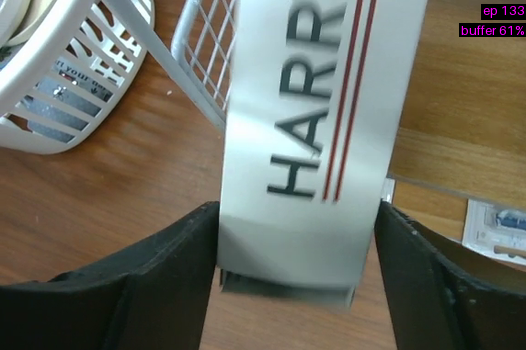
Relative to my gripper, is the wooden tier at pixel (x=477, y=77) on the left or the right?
Right
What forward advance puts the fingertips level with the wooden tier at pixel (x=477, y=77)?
~5.4cm
